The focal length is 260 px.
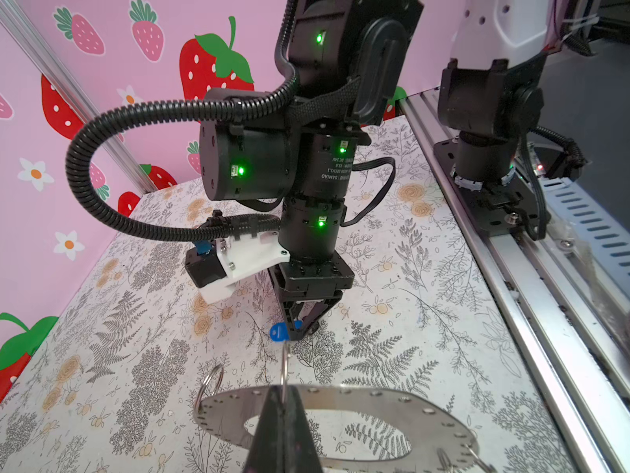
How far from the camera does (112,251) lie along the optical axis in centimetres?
56.1

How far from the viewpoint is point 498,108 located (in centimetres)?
29.8

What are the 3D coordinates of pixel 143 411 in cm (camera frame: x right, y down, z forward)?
(-21.2, 20.2, 29.4)

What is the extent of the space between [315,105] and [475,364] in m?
0.252

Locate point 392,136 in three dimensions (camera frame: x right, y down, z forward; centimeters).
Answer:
(14.6, -17.9, 54.6)

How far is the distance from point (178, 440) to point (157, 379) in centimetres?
8.6

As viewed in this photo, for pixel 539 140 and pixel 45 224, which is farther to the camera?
pixel 45 224

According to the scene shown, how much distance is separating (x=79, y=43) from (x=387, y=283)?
77.5cm

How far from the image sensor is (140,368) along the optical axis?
336 millimetres

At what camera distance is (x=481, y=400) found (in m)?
0.238

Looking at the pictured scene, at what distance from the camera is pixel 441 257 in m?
0.340

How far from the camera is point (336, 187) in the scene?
21.9 centimetres

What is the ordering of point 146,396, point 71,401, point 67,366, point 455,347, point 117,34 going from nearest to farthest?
point 455,347
point 146,396
point 71,401
point 67,366
point 117,34

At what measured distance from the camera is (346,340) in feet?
0.975

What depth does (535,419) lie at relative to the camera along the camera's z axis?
0.734 feet

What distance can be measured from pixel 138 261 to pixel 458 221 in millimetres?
573

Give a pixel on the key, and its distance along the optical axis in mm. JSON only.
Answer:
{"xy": [280, 331], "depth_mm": 296}

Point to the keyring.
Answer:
(367, 403)

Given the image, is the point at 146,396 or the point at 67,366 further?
the point at 67,366
